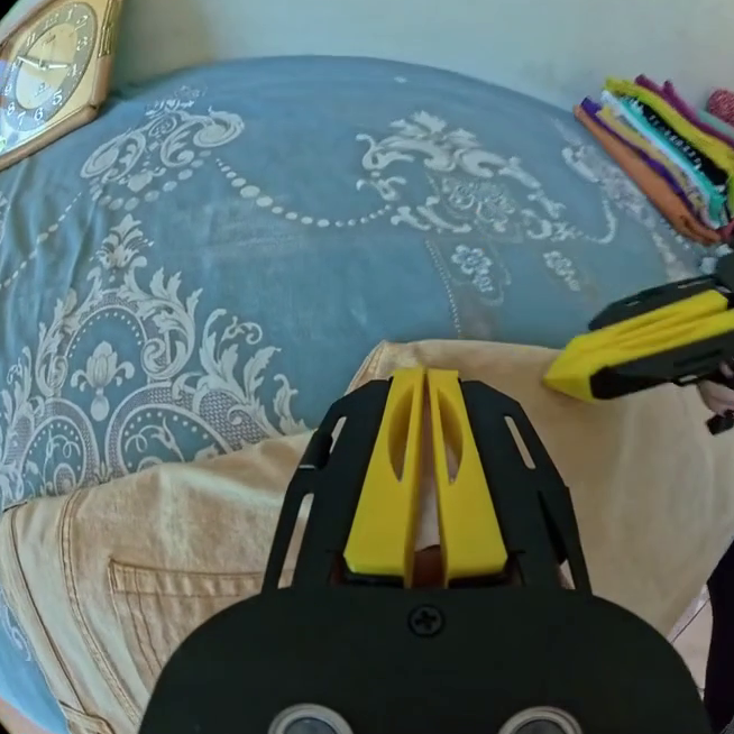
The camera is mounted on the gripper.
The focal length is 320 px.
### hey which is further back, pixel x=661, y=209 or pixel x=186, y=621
pixel x=661, y=209

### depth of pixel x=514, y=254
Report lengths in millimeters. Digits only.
397

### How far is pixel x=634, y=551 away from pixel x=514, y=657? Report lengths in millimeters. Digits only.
358

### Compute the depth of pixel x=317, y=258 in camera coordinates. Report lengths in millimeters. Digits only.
352

